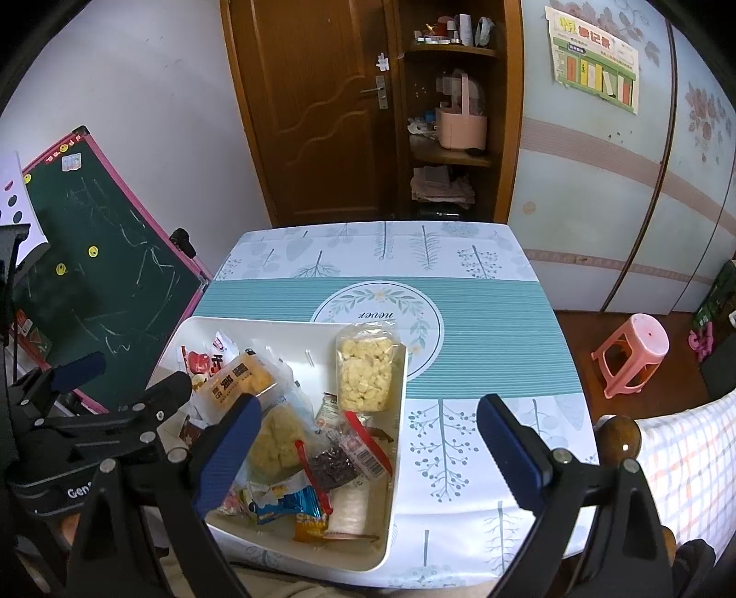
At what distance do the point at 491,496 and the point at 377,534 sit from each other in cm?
12.9

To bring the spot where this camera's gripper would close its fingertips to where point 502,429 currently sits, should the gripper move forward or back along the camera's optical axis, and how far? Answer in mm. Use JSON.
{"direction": "back", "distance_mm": 43}

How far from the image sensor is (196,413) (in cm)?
29.6

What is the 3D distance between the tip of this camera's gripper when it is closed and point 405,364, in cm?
14.4

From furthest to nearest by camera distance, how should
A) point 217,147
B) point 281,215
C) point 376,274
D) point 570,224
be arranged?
1. point 281,215
2. point 217,147
3. point 570,224
4. point 376,274

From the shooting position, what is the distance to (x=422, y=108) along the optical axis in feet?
3.692

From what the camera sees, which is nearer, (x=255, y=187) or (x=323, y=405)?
(x=323, y=405)

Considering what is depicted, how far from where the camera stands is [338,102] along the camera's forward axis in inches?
45.50

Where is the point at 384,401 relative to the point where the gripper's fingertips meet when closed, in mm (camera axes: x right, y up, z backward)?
(16, -53, -161)

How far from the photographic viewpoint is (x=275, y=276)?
1.734 feet

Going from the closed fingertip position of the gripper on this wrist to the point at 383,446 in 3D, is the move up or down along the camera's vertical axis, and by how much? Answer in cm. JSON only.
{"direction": "down", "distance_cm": 10.3}

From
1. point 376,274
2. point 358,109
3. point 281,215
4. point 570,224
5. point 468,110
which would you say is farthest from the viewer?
point 281,215

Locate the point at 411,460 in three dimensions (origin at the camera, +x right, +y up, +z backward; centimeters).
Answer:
(4.8, -16.1, -28.4)

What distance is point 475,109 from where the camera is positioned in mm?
765

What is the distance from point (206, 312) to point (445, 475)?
488mm

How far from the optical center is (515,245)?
0.532 m

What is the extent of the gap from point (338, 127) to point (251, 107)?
53.4 cm

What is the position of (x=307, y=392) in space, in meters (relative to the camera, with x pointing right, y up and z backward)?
(-0.080, -0.098, -0.351)

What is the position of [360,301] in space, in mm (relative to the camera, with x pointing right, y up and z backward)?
(-13, 24, -459)

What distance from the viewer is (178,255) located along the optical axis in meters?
0.675

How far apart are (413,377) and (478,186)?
102.3 centimetres

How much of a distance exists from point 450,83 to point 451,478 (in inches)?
44.83

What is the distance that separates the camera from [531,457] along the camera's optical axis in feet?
0.220

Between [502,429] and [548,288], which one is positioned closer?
[502,429]

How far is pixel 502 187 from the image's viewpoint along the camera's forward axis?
81.6 cm

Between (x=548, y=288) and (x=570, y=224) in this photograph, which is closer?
(x=570, y=224)

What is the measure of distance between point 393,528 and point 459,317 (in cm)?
30.9
